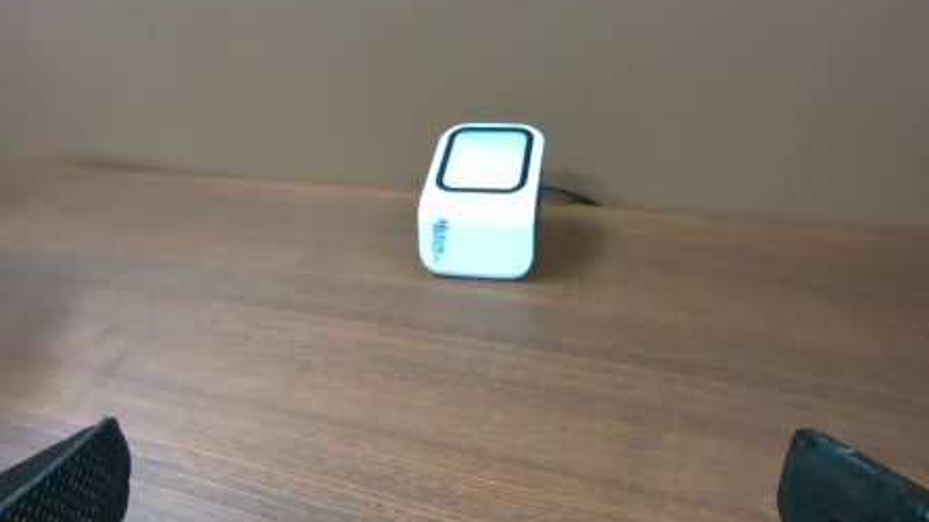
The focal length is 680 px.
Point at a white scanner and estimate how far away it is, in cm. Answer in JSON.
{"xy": [483, 184], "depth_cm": 52.6}
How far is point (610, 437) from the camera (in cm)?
36.3
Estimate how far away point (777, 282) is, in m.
0.496
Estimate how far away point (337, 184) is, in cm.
72.7
